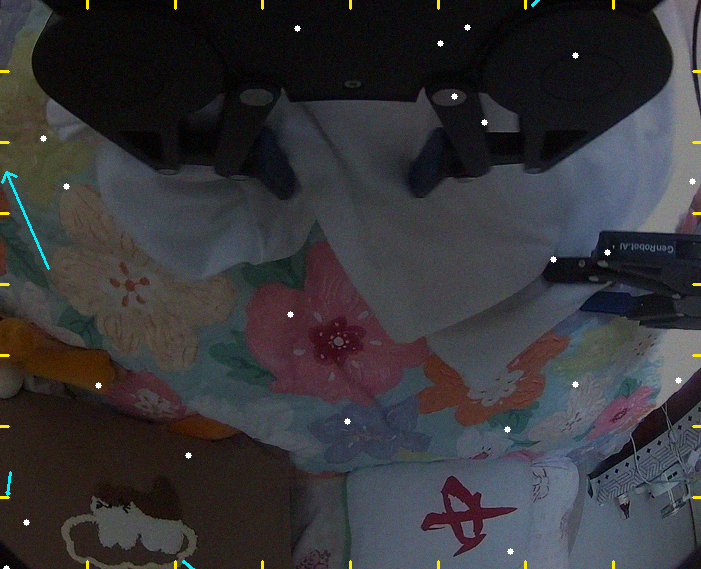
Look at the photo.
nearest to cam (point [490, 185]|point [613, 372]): point [490, 185]
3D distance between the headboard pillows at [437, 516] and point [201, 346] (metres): 0.366
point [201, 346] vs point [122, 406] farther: point [122, 406]
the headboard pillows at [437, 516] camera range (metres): 0.330
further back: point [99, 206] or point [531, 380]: point [531, 380]
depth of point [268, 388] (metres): 0.264
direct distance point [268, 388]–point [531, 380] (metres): 0.266
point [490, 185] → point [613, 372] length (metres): 0.398
